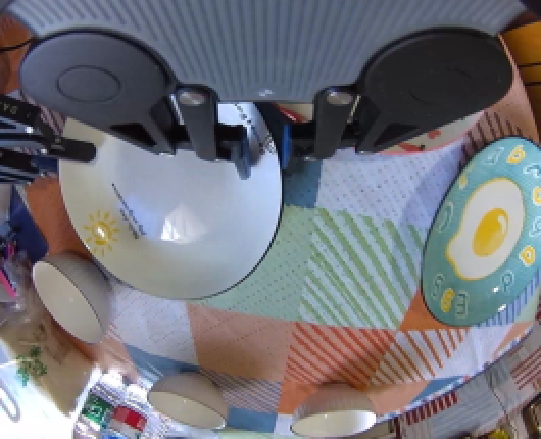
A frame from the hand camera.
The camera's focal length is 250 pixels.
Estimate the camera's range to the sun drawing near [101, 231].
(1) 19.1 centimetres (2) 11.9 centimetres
(1) 19.1 centimetres

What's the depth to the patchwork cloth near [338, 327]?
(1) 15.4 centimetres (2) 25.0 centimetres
(2) 25.0 centimetres

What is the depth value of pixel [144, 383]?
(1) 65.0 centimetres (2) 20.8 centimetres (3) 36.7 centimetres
(3) 36.7 centimetres

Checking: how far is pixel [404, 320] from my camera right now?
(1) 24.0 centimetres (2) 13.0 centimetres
(1) 24.0 centimetres

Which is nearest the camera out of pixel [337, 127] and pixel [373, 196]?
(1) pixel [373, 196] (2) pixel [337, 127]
(2) pixel [337, 127]

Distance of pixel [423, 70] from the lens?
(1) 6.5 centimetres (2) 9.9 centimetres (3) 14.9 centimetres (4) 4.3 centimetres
(4) 4.3 centimetres

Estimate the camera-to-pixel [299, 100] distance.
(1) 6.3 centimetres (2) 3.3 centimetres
(1) 6.3 centimetres

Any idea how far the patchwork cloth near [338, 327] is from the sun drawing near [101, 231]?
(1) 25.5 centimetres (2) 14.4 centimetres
(1) 25.5 centimetres

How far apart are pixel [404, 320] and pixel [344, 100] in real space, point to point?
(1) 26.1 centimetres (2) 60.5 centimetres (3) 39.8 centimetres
(1) 26.1 centimetres

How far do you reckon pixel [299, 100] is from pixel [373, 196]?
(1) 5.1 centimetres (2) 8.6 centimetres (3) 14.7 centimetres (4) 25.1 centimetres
(3) 14.7 centimetres

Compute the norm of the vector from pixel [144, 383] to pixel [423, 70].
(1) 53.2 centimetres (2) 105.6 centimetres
(1) 53.2 centimetres

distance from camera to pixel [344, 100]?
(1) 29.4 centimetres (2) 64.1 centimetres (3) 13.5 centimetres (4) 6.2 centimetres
(4) 6.2 centimetres

